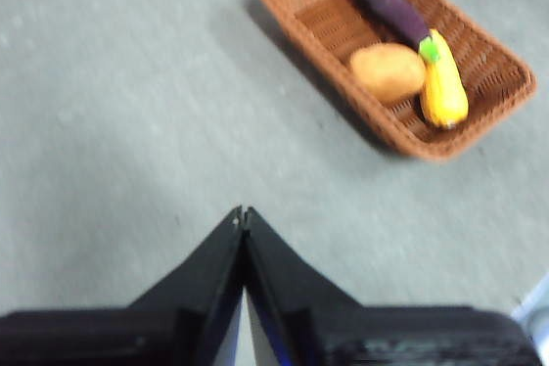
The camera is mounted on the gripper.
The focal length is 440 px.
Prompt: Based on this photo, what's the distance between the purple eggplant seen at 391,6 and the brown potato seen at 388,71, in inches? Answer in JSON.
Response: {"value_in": 4}

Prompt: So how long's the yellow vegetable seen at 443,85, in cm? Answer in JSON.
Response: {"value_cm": 10}

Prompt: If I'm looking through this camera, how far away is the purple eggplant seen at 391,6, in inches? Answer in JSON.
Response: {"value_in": 21}

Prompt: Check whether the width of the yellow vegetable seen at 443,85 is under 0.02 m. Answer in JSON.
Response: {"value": false}

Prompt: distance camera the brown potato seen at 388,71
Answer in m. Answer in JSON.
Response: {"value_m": 0.48}

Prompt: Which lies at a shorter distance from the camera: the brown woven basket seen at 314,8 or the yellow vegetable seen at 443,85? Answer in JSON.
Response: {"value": "yellow vegetable"}

